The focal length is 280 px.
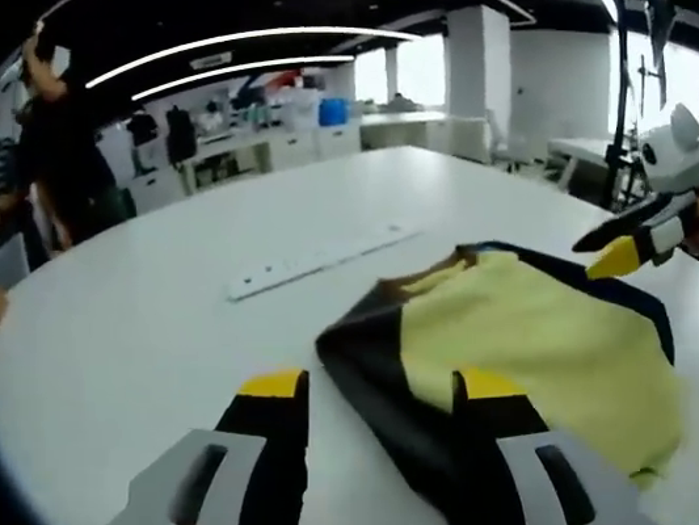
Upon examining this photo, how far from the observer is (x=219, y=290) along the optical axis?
33.4 cm

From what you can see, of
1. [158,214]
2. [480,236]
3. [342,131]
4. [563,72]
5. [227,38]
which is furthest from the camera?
[227,38]

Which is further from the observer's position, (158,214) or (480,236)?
(158,214)

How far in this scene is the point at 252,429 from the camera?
0.236 ft

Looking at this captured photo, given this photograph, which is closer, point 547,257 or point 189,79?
point 547,257

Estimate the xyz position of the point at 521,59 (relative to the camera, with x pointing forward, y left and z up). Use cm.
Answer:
(309.5, -280.4, 345.4)

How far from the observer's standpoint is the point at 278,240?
1.420 feet

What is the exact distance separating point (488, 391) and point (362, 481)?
0.118 meters

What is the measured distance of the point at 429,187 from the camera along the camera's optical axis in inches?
23.07

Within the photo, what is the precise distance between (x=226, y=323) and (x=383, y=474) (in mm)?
220

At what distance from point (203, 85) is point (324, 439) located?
6.489m

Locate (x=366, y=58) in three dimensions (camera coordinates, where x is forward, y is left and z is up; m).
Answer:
(5.200, -0.268, 4.712)

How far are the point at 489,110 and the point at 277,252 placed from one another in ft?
11.466

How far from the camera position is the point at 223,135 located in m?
4.092

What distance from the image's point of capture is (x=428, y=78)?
436.8 cm

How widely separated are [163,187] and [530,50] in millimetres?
5368

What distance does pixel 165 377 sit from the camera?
0.715ft

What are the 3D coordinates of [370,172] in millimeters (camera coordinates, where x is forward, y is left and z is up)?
(727, -54, 243)

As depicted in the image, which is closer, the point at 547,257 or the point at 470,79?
the point at 547,257

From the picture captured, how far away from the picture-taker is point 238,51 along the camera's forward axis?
416.5cm

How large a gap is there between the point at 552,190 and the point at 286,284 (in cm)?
64.7

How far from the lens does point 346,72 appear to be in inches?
213.37

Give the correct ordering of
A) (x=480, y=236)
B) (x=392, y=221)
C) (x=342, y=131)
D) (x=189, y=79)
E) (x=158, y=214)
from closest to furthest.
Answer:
(x=480, y=236) → (x=392, y=221) → (x=158, y=214) → (x=342, y=131) → (x=189, y=79)
